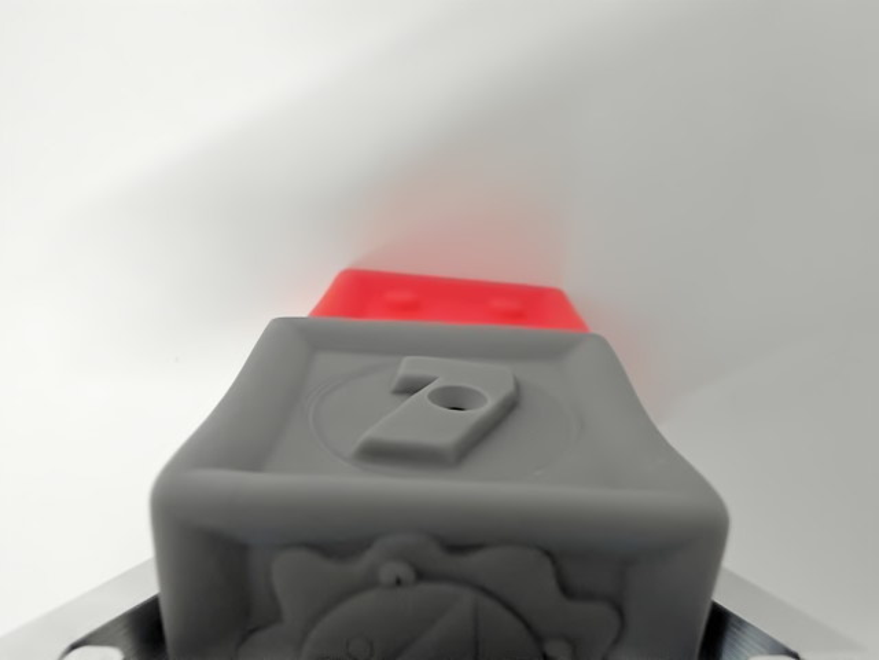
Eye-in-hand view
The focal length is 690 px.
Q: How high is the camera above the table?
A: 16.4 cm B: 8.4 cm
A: A
